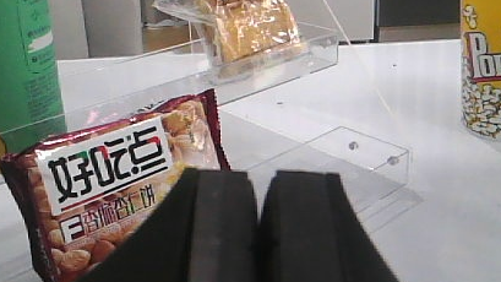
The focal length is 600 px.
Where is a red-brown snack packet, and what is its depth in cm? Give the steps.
Pixel: (85, 186)
Endpoints: (26, 223), (224, 155)
Size in pixels = sqrt((224 - 26)^2 + (223 - 155)^2) = 209 px
Actual size: about 13.1 cm
Depth = focal length * actual size / size in pixels = 600 * 13.1 / 209 = 37.6 cm
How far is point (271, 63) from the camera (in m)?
0.495
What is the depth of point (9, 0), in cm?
34.0
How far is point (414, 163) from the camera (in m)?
0.565
